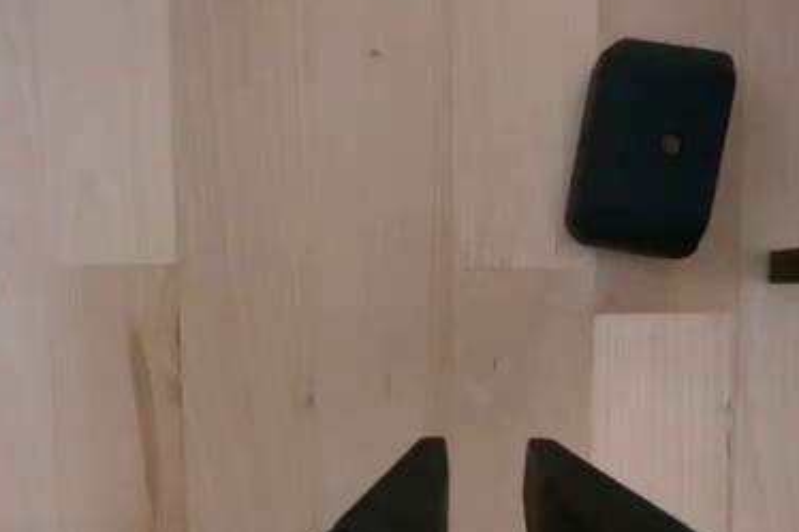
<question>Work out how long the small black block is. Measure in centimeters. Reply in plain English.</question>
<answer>Roughly 6.1cm at its longest.</answer>
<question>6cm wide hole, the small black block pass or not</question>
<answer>Yes</answer>
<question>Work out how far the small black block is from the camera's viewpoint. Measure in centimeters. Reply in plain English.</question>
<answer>20.3cm from the camera.</answer>
